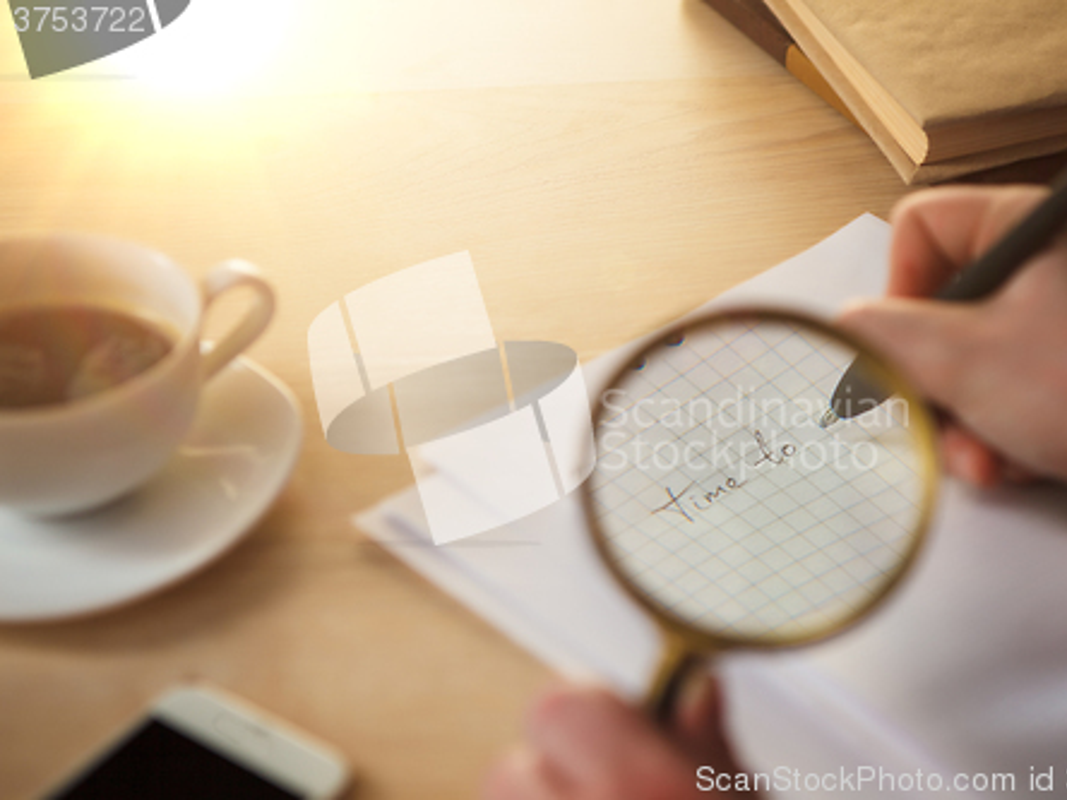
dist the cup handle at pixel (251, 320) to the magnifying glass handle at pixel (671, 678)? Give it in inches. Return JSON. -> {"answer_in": 7.4}
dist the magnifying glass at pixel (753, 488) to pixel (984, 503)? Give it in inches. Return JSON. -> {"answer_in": 2.8}
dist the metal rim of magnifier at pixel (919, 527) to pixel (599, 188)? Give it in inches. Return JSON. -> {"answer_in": 10.9}
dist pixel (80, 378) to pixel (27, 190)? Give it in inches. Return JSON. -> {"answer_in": 7.4}
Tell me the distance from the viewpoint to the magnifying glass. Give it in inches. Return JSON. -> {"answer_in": 17.9}
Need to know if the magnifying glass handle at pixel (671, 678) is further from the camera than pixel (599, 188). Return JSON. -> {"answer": false}
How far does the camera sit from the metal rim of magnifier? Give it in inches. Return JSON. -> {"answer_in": 14.0}
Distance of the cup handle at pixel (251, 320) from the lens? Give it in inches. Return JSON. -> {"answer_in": 17.7}
